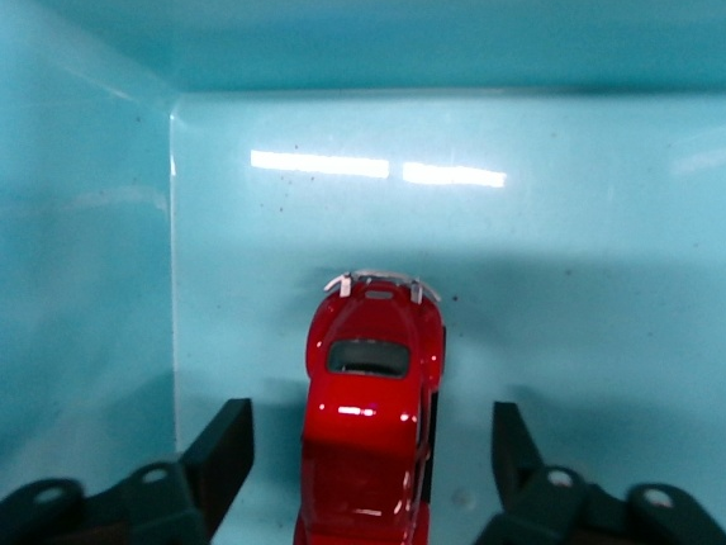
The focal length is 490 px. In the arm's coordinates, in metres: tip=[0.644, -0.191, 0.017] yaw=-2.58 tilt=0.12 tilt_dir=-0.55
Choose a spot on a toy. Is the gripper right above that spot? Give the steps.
Toy: pixel (375, 341)
Where the gripper would land: (376, 421)
Offset right in the image ≈ 0.003 m
Offset up in the image ≈ 0.030 m
Image right, in the arm's axes = (cos(yaw), sin(yaw)) = (cos(-2.58), sin(-2.58)) = (-0.846, -0.533)
Image up, in the arm's axes = (-sin(yaw), cos(yaw)) = (0.533, -0.846)
Move = offset right × image right + offset up × image up = 0.003 × (-0.846, -0.533) + 0.030 × (0.533, -0.846) = (0.013, -0.027) m
New position = tip + move = (0.644, -0.191) + (0.013, -0.027) = (0.657, -0.218) m
Length of the move = √(0.013² + (-0.027)²) = 0.030 m
Lined up (within 0.02 m)? 0.030 ≥ 0.02, so no
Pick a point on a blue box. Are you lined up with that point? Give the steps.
Blue box: pixel (555, 129)
Where the gripper would land: (376, 421)
Offset right in the image ≈ 0.063 m
Offset up in the image ≈ 0.098 m
Image right, in the arm's axes = (cos(yaw), sin(yaw)) = (cos(-2.58), sin(-2.58)) = (-0.846, -0.533)
Image up, in the arm's axes = (-sin(yaw), cos(yaw)) = (0.533, -0.846)
Move = offset right × image right + offset up × image up = 0.063 × (-0.846, -0.533) + 0.098 × (0.533, -0.846) = (-0.001, -0.116) m
New position = tip + move = (0.644, -0.191) + (-0.001, -0.116) = (0.643, -0.307) m
Length of the move = √((-0.001)² + (-0.116)²) = 0.116 m
Lined up (within 0.02 m)? 0.116 ≥ 0.02, so no
